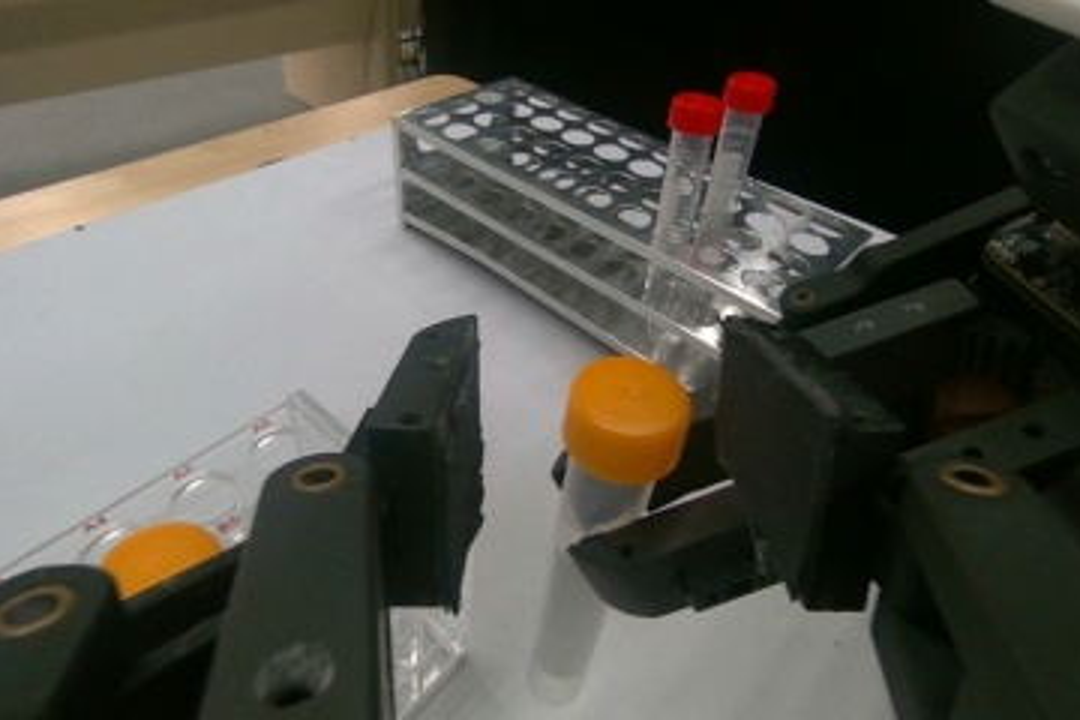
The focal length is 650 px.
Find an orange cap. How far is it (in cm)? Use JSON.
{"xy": [628, 412], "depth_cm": 10.6}
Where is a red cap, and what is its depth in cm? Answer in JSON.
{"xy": [694, 115], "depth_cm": 25.6}
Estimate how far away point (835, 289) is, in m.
0.150
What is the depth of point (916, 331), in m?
0.134
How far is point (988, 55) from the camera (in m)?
0.762
